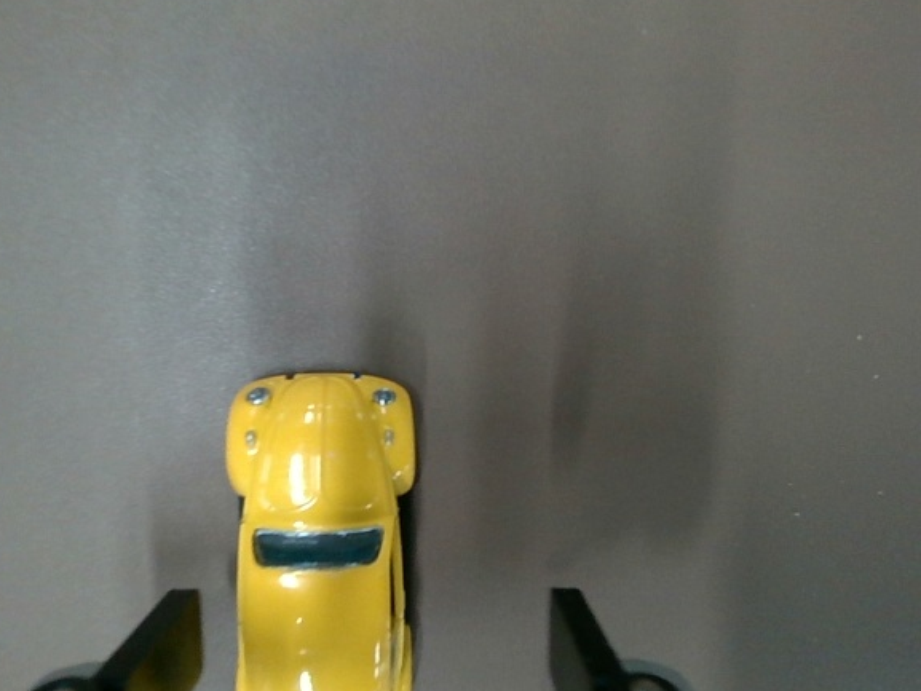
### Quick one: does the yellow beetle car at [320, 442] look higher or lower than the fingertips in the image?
Higher.

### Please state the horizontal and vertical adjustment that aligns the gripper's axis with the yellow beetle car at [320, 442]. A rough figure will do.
Left by 12 mm, then up by 46 mm.

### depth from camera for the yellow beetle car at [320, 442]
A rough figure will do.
About 146 mm.

